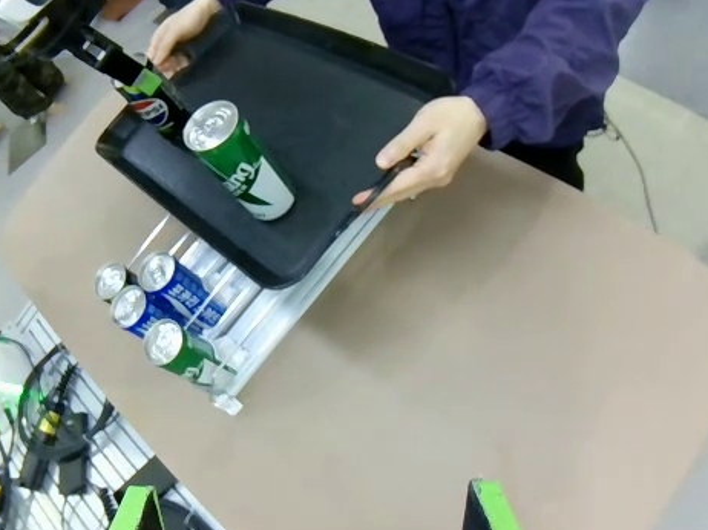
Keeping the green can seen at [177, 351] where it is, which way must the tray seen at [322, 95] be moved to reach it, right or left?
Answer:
left
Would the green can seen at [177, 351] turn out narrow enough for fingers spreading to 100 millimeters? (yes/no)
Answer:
yes
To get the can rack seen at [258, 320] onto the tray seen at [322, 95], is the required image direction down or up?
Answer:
up
